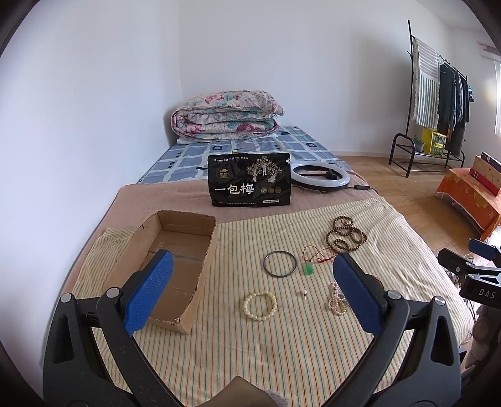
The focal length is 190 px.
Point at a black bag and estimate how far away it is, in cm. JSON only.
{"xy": [242, 178], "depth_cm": 55.1}
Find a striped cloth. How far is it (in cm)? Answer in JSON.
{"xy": [300, 353], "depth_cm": 22.0}
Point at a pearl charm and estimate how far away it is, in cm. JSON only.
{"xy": [249, 297], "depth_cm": 31.6}
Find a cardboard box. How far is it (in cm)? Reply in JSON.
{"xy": [185, 234], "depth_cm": 45.7}
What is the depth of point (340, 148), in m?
1.860
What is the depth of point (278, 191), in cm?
54.9
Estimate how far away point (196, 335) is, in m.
0.252
